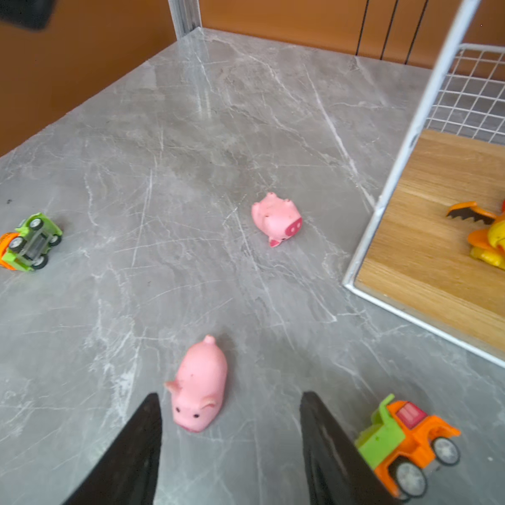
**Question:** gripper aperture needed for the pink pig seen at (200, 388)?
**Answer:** It's about 3.2 centimetres across.

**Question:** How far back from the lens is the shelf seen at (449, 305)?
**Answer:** It's 18.5 centimetres away.

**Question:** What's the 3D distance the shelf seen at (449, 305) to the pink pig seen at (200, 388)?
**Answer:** It comes to 16.7 centimetres.

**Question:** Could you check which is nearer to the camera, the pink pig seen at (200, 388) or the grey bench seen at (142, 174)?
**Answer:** The nearer one is the pink pig.

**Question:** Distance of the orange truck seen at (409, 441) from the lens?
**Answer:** Depth: 13.8 centimetres.

